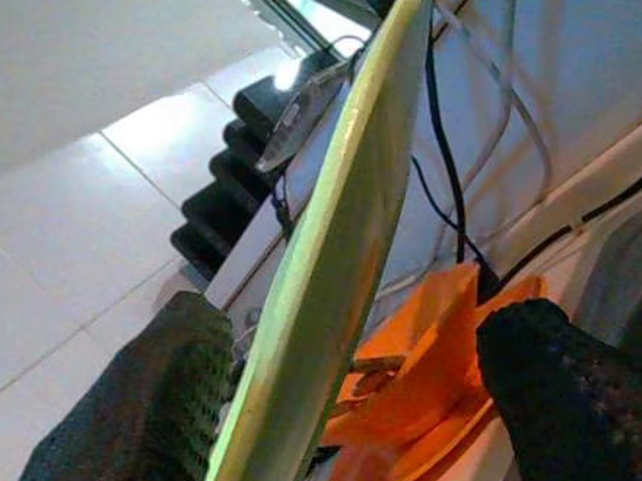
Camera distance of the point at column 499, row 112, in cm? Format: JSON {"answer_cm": 47.9}
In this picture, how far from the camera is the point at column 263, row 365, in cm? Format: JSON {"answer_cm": 7.5}
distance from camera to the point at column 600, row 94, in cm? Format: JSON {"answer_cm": 43.9}
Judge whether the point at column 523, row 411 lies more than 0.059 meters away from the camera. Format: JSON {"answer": true}
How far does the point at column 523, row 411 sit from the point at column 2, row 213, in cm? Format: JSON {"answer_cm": 97.4}
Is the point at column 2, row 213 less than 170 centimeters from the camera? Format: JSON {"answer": true}
